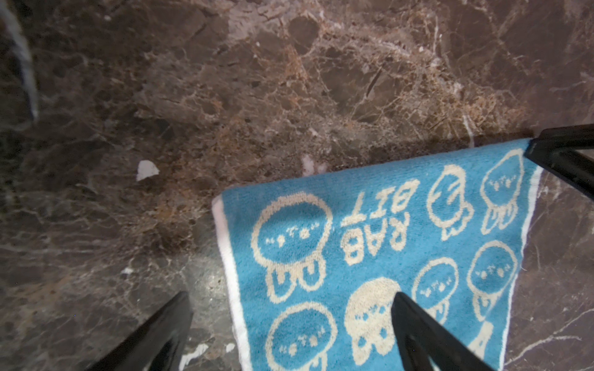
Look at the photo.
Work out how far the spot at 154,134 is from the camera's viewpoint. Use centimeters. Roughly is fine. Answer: About 10 centimeters
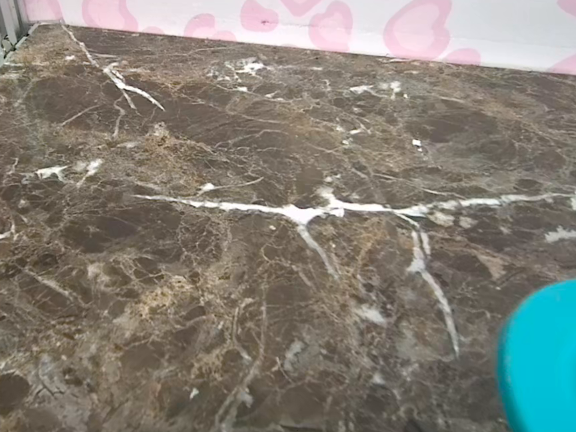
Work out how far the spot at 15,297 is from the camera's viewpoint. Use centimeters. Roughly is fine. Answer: About 21 centimeters
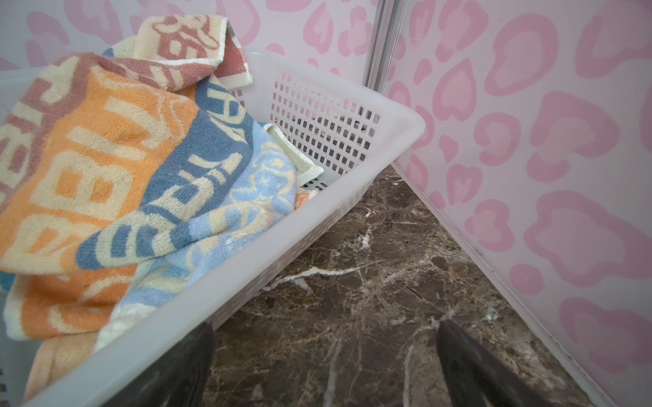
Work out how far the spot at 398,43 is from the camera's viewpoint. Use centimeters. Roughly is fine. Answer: About 39 centimeters
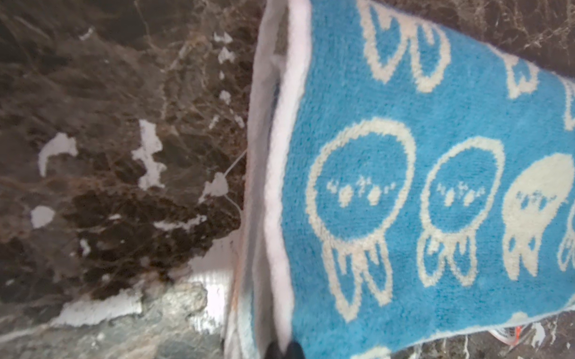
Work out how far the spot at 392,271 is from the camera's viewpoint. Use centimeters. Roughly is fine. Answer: About 14 centimeters
